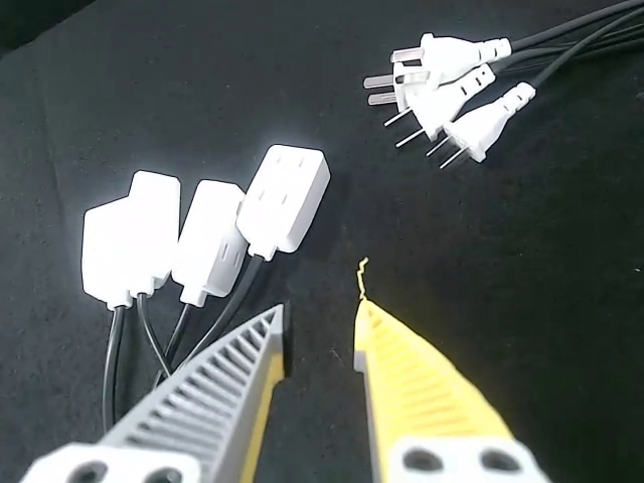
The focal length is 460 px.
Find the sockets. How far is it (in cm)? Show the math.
Position in the image: (205, 242)
Opposite edges: (195, 305), (230, 183)
Size in the image = √((230 - 195)² + (305 - 183)²) = 127 px
Real size ≈ 5.8 cm
Depth = focal length × real size / size in the image = 460 × 5.8 / 127 = 21.0 cm
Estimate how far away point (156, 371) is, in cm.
21.1
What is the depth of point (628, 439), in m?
0.154
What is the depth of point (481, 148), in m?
0.202
